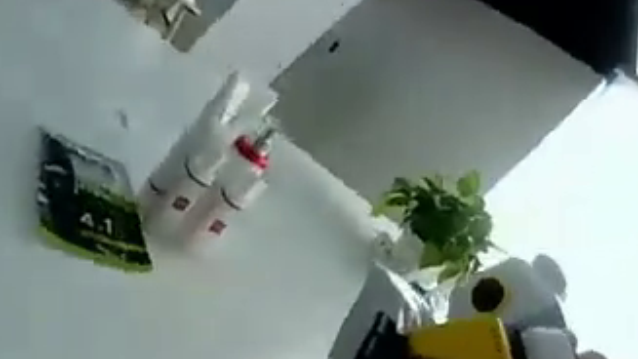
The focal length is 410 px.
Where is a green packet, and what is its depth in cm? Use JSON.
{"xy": [92, 203], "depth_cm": 31.7}
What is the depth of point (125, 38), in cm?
71.4
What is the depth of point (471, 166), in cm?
274.0
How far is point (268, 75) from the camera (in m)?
2.92
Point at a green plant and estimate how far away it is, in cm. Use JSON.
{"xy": [443, 217], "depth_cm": 114.7}
